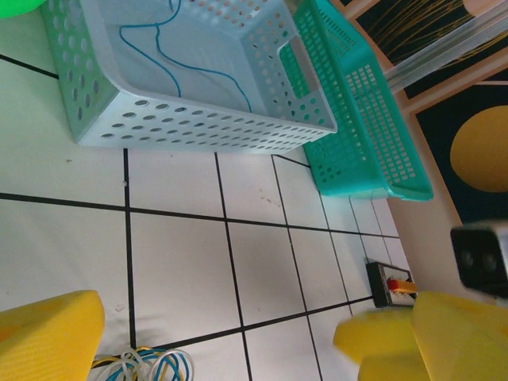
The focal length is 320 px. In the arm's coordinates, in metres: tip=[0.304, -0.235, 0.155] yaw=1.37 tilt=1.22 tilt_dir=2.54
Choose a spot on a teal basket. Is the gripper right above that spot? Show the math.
Teal basket: pixel (369, 159)
Going straight down, the gripper lands at: (69, 349)
Error right in the picture ≈ 0.244 m
Error up in the picture ≈ 0.225 m
Picture right, in the arm's axes = (cos(yaw), sin(yaw)) = (cos(1.37), sin(1.37)) = (0.199, 0.980)
Picture up, in the arm's axes = (-sin(yaw), cos(yaw)) = (-0.980, 0.199)
Move = error right × picture right + error up × picture up = 0.244 × (0.199, 0.980) + 0.225 × (-0.980, 0.199) = (-0.172, 0.284) m
Target = tip + move = (0.304, -0.235) + (-0.172, 0.284) = (0.132, 0.049) m
Distance to move = √((-0.172)² + 0.284²) = 0.332 m
Lined up (within 0.02 m)? 0.332 ≥ 0.02, so no
